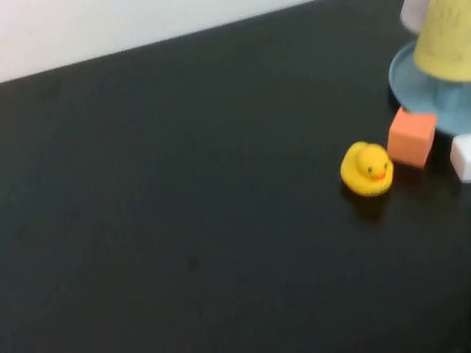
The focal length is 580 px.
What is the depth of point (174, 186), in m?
0.531
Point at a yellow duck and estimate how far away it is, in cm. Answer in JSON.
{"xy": [367, 168], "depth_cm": 50.8}
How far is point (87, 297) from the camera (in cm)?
44.3
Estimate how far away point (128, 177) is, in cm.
54.1
